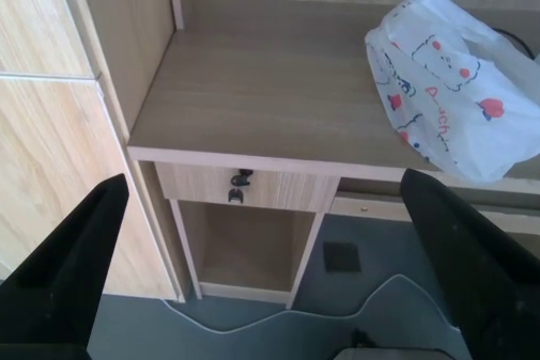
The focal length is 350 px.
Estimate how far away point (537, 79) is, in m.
0.405
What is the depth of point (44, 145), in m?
0.456
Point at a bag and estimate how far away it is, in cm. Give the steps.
Position in the image: (473, 100)
Opposite edges: (378, 27), (535, 154)
Apparent size = √((535 - 378)² + (154 - 27)²) = 202 px
Physical size ≈ 22.1 cm
Distance = focal length × physical size / apparent size = 350 × 22.1 / 202 = 38.3 cm
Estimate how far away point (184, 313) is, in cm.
95.0
